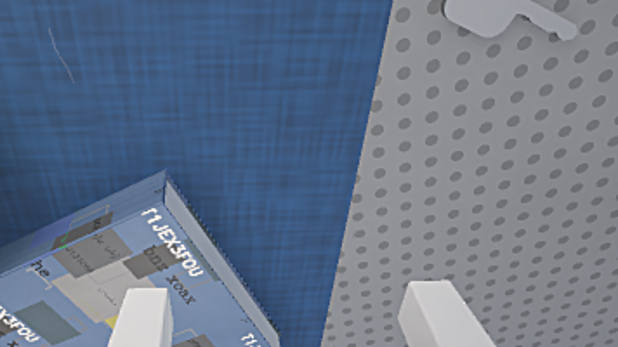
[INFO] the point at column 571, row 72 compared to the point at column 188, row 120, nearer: the point at column 188, row 120
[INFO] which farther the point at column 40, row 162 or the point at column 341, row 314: the point at column 341, row 314
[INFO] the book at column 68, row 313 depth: 20 centimeters
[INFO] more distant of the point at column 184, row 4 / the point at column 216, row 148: the point at column 216, row 148
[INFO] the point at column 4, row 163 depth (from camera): 18 centimeters
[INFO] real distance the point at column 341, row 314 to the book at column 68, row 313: 15 centimeters
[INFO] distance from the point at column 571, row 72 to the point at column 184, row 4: 16 centimeters
